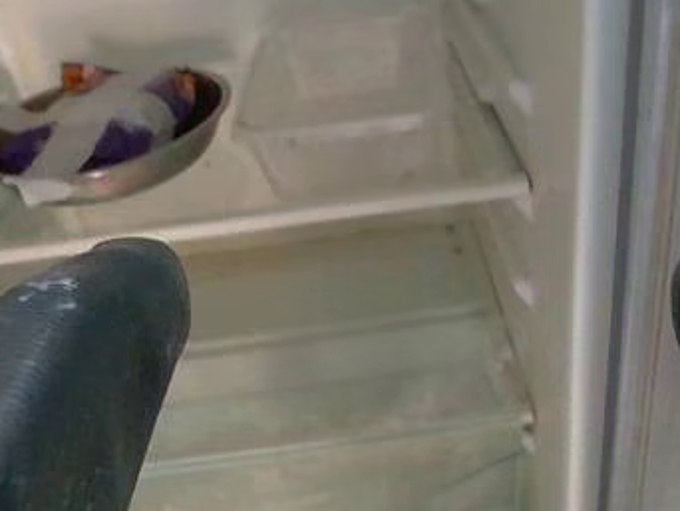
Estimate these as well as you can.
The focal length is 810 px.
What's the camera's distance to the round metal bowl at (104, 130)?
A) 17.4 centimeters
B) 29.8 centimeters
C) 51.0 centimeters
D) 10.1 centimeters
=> C
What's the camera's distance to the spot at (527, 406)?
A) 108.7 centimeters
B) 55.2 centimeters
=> B
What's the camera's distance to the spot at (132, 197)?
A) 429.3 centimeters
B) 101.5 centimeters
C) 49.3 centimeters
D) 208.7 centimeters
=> C
